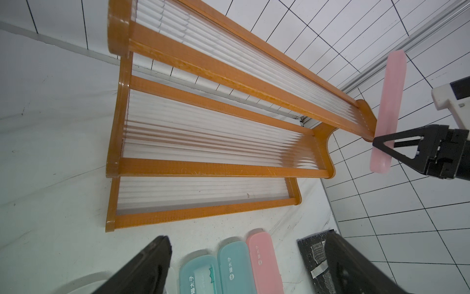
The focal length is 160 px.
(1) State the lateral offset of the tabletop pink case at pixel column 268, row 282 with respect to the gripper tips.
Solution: For the tabletop pink case at pixel column 268, row 282: 67 millimetres to the right.
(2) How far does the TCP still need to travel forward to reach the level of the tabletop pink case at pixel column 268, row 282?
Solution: Still 157 millimetres.
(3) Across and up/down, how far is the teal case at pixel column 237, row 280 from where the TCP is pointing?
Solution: 8 millimetres to the left and 316 millimetres down should do it.
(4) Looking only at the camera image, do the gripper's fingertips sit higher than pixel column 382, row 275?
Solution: Yes.
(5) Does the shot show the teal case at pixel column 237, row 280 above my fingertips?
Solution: No.
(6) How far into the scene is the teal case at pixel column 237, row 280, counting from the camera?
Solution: Its depth is about 359 millimetres.
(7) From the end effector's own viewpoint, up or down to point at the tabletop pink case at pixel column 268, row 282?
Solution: Go down to aim at the tabletop pink case at pixel column 268, row 282.
